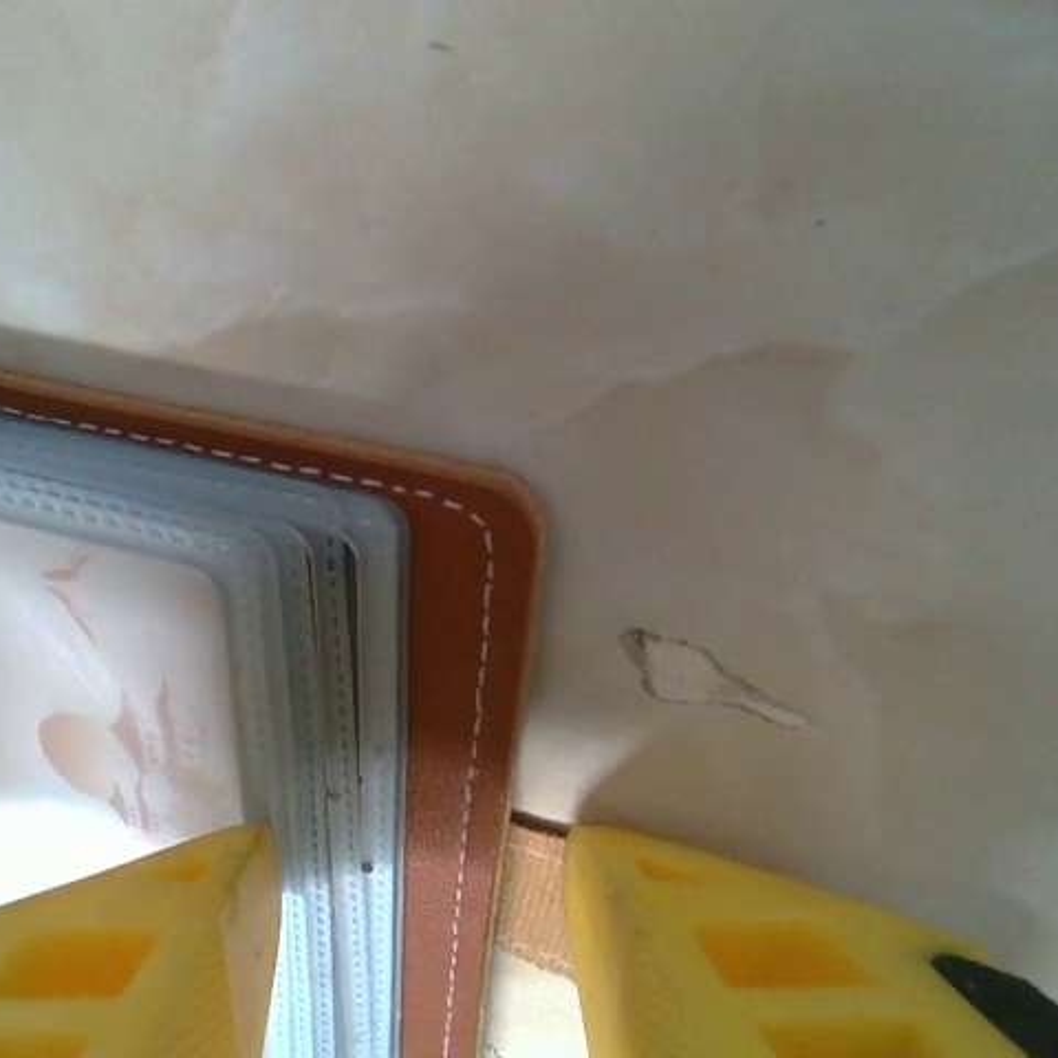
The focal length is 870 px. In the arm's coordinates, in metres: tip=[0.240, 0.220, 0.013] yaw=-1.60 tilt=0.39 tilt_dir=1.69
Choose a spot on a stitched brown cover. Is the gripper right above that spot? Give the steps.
Stitched brown cover: pixel (457, 662)
Where the gripper would land: (429, 866)
Gap right in the picture ≈ 0.003 m
Gap up in the picture ≈ 0.028 m
Picture right, in the arm's axes = (cos(yaw), sin(yaw)) = (cos(-1.60), sin(-1.60)) = (-0.029, -1.000)
Picture up, in the arm's axes = (-sin(yaw), cos(yaw)) = (1.000, -0.029)
Move = gap right × picture right + gap up × picture up = 0.003 × (-0.029, -1.000) + 0.028 × (1.000, -0.029) = (0.028, -0.004) m
Goal = tip + move = (0.240, 0.220) + (0.028, -0.004) = (0.268, 0.216) m
Distance to move = √(0.028² + (-0.004)²) = 0.028 m
Lined up (within 0.02 m)? 0.028 ≥ 0.02, so no
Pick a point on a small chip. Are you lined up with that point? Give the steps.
Small chip: pixel (708, 671)
Where the gripper would land: (429, 866)
Gap right in the picture ≈ 0.024 m
Gap up in the picture ≈ 0.029 m
Picture right, in the arm's axes = (cos(yaw), sin(yaw)) = (cos(-1.60), sin(-1.60)) = (-0.029, -1.000)
Picture up, in the arm's axes = (-sin(yaw), cos(yaw)) = (1.000, -0.029)
Move = gap right × picture right + gap up × picture up = 0.024 × (-0.029, -1.000) + 0.029 × (1.000, -0.029) = (0.028, -0.025) m
Goal = tip + move = (0.240, 0.220) + (0.028, -0.025) = (0.268, 0.195) m
Distance to move = √(0.028² + (-0.025)²) = 0.038 m
Lined up (within 0.02 m)? 0.038 ≥ 0.02, so no
